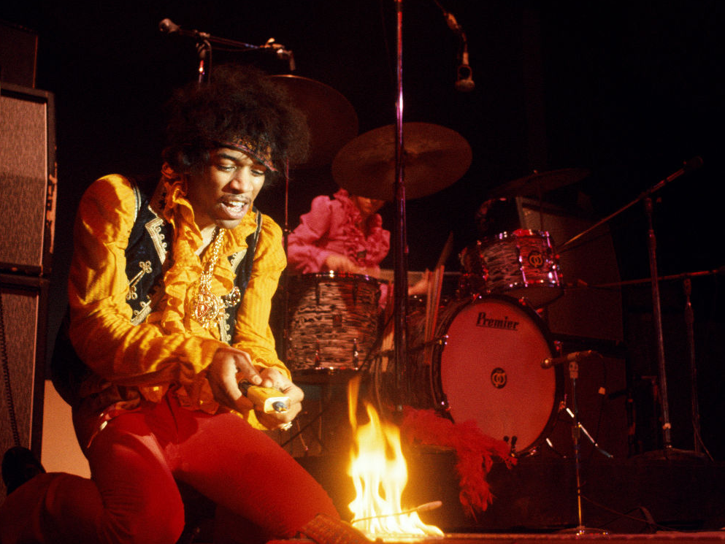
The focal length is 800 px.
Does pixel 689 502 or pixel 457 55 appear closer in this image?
pixel 689 502

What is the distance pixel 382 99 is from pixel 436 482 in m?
4.09

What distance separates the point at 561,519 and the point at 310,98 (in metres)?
2.84

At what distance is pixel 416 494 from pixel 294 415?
1197mm

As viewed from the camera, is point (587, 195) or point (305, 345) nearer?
point (305, 345)

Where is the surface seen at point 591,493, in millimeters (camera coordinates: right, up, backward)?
(1153, -1116, -3980)

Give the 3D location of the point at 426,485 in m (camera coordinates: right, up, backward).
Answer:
(0.29, -0.96, -3.61)

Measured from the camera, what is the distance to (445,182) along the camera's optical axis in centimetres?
543

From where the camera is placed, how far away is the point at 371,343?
507 cm

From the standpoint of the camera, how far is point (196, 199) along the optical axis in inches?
120

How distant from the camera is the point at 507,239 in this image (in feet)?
16.7

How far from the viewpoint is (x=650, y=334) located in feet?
21.6

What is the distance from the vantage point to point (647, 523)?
379 centimetres

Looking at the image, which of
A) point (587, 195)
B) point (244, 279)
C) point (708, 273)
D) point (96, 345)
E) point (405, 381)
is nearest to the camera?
point (96, 345)

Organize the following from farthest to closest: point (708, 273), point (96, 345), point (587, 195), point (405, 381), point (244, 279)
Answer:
point (587, 195), point (708, 273), point (405, 381), point (244, 279), point (96, 345)

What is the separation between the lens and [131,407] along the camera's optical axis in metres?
2.80

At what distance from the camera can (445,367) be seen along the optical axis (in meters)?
4.62

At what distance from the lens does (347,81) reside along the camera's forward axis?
6827 millimetres

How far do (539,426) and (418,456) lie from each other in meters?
1.42

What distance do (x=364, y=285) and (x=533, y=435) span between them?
140 centimetres

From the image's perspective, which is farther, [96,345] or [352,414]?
[352,414]

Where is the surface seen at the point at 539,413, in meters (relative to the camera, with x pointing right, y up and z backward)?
(1.07, -0.85, -4.77)

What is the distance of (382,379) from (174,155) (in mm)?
2403
